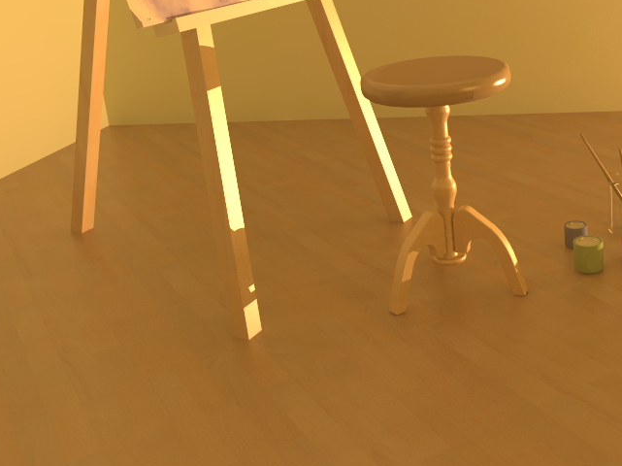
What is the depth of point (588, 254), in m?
2.12
